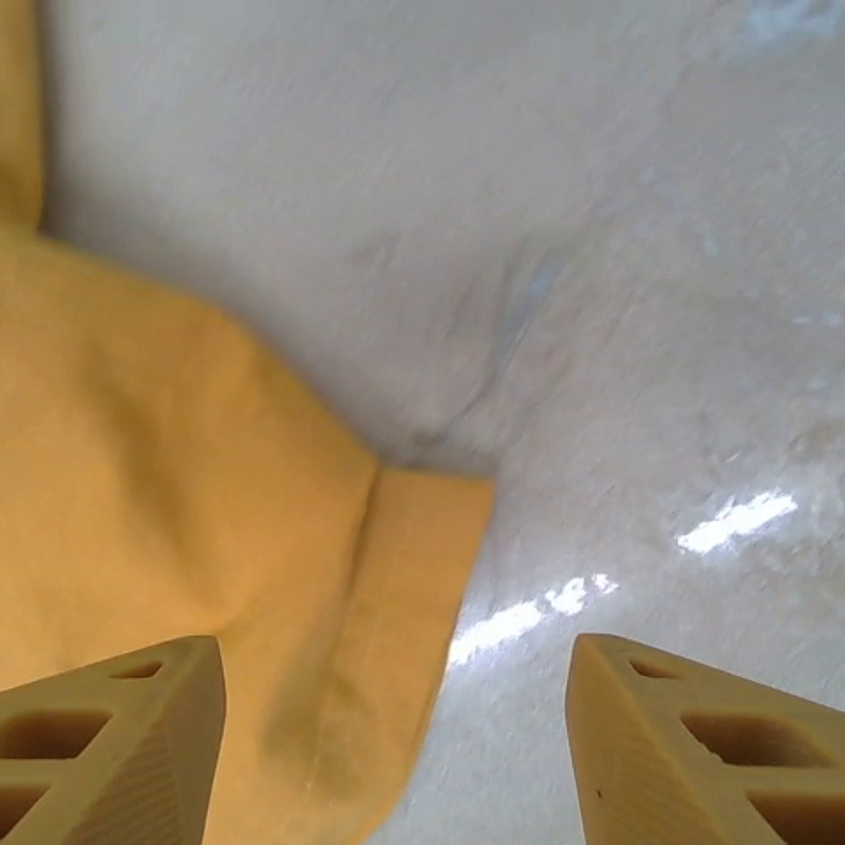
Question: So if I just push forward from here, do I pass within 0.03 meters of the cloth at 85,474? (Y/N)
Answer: N

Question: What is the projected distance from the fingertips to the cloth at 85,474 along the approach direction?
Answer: 0.054 meters more.

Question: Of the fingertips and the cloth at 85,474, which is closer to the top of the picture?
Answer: The cloth at 85,474 is nearer the top of the picture than the fingertips.

